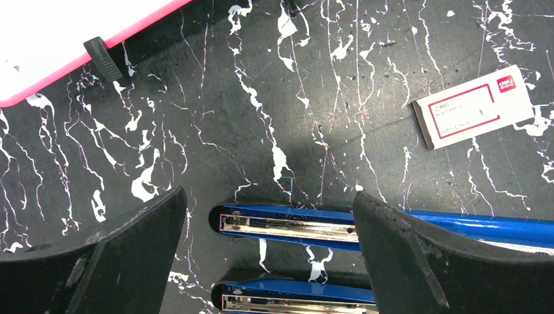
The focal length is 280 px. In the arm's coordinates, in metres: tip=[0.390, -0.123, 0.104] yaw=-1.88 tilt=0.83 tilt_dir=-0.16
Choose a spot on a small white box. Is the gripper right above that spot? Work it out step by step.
Small white box: pixel (483, 104)
Going straight down, the gripper lands at: (284, 175)
Error right in the image ≈ 0.142 m
Error up in the image ≈ 0.055 m
Image right, in the arm's axes = (cos(yaw), sin(yaw)) = (cos(-1.88), sin(-1.88)) = (-0.304, -0.953)
Image up, in the arm's axes = (-sin(yaw), cos(yaw)) = (0.953, -0.304)
Move = error right * image right + error up * image up = 0.142 * (-0.304, -0.953) + 0.055 * (0.953, -0.304) = (0.009, -0.152) m
New position = tip + move = (0.390, -0.123) + (0.009, -0.152) = (0.399, -0.275) m
Distance to move = sqrt(0.009^2 + (-0.152)^2) = 0.152 m
Lined up (within 0.02 m)? 0.152 >= 0.02, so no
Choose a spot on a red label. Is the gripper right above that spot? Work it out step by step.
Red label: pixel (506, 84)
Going straight down, the gripper lands at: (284, 175)
Error right in the image ≈ 0.156 m
Error up in the image ≈ 0.069 m
Image right, in the arm's axes = (cos(yaw), sin(yaw)) = (cos(-1.88), sin(-1.88)) = (-0.304, -0.953)
Image up, in the arm's axes = (-sin(yaw), cos(yaw)) = (0.953, -0.304)
Move = error right * image right + error up * image up = 0.156 * (-0.304, -0.953) + 0.069 * (0.953, -0.304) = (0.018, -0.170) m
New position = tip + move = (0.390, -0.123) + (0.018, -0.170) = (0.408, -0.293) m
Distance to move = sqrt(0.018^2 + (-0.170)^2) = 0.171 m
Lined up (within 0.02 m)? 0.171 >= 0.02, so no
